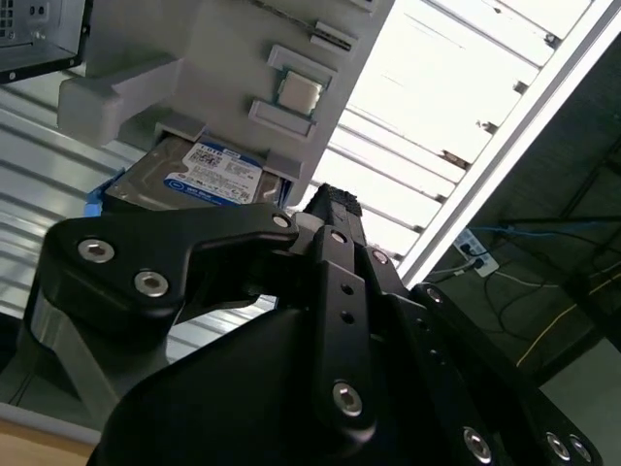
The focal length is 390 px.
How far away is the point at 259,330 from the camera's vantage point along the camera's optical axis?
0.270 feet

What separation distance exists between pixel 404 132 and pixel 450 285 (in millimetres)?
1246

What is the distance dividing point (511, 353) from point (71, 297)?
189.2 cm

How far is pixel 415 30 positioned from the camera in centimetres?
31.2

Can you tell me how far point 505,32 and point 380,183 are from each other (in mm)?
163

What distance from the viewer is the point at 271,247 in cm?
11.0

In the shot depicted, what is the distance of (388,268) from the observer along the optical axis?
12.9 cm

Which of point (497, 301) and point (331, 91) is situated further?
point (497, 301)

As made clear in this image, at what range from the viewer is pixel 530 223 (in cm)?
127.6

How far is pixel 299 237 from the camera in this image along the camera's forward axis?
0.407ft

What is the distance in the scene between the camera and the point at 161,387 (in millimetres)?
60

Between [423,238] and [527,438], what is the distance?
0.339 metres

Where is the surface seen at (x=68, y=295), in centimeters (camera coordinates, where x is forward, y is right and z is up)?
(7.0, -4.4, -1.2)

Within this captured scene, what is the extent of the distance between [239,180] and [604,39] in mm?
317

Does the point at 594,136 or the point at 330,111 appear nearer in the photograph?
the point at 330,111

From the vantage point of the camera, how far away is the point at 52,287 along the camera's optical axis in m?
0.071

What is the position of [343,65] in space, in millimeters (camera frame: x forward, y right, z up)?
(319, 29, 137)

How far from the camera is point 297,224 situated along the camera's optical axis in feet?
0.430

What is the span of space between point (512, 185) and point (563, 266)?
39.4 cm

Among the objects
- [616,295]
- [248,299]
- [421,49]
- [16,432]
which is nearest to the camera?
[248,299]

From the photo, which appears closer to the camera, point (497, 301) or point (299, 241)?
point (299, 241)

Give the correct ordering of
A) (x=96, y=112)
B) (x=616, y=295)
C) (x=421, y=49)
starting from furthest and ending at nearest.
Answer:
(x=616, y=295), (x=421, y=49), (x=96, y=112)

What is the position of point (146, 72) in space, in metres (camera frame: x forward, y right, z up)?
(0.261, -0.111, 0.108)
